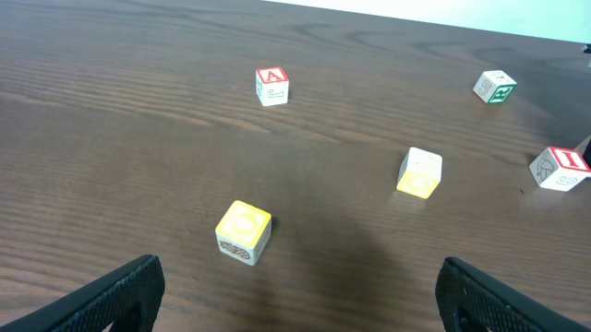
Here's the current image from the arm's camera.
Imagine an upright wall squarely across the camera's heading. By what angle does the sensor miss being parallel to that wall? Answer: 49°.
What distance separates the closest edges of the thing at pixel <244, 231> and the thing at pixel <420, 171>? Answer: 125 mm.
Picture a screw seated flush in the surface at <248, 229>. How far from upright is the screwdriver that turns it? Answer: 3°.
